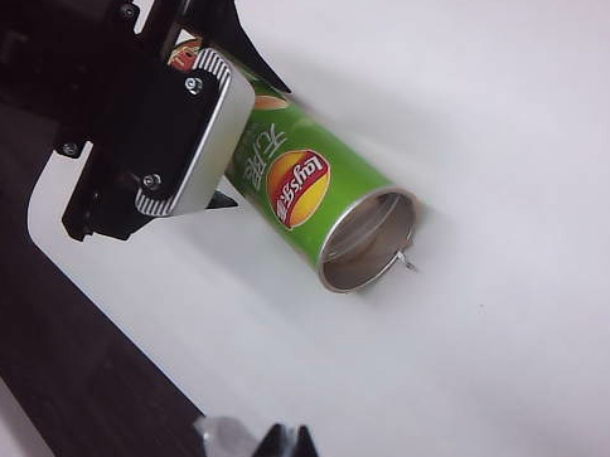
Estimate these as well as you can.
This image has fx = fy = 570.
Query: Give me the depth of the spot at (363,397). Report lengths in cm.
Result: roughly 33.3 cm
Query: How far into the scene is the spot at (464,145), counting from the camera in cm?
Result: roughly 33.8 cm
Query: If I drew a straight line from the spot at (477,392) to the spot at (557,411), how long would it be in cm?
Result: roughly 4.0 cm
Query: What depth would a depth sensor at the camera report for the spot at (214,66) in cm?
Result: roughly 25.3 cm
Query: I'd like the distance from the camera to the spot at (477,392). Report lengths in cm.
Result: roughly 29.5 cm
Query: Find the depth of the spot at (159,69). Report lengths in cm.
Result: roughly 26.3 cm
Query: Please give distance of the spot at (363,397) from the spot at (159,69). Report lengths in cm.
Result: roughly 20.9 cm
